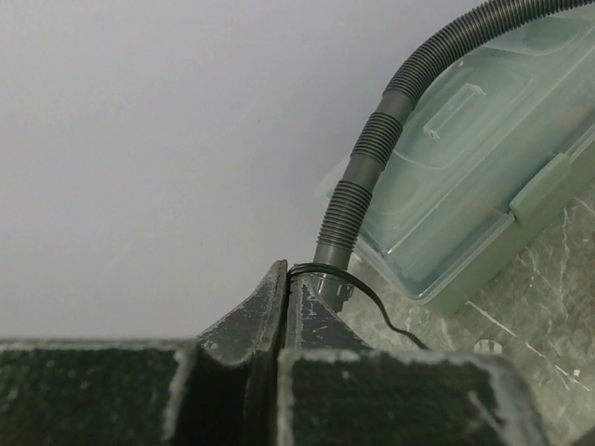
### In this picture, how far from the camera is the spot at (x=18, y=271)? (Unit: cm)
57.1

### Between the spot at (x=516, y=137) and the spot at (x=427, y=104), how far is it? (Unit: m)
0.125

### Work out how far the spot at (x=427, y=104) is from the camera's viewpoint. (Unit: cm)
52.8

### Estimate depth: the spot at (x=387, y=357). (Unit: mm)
34

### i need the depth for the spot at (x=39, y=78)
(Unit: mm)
485

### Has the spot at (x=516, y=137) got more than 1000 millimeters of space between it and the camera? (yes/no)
no

